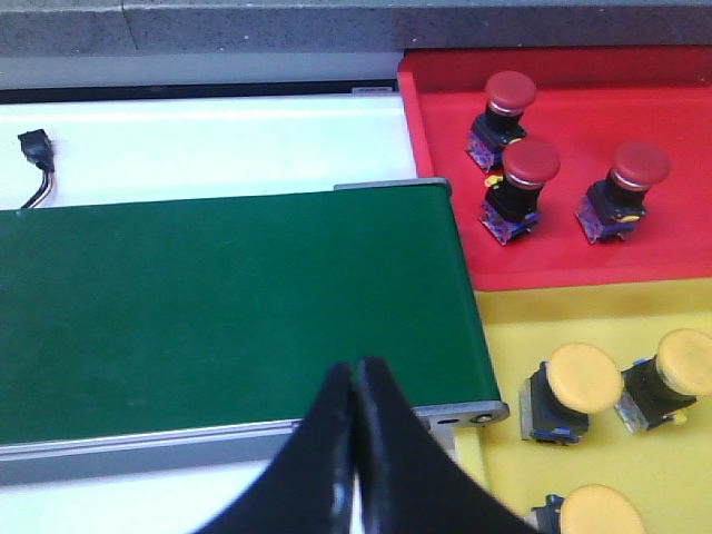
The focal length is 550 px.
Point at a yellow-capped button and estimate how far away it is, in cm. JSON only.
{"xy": [584, 378], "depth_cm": 28.3}
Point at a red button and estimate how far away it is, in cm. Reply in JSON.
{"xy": [510, 89], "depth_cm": 40.8}
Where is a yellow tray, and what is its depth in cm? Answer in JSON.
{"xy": [661, 467], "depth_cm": 33.1}
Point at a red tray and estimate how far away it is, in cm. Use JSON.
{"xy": [604, 97], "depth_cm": 52.0}
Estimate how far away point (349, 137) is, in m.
0.49
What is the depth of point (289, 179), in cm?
45.6
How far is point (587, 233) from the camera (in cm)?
42.1
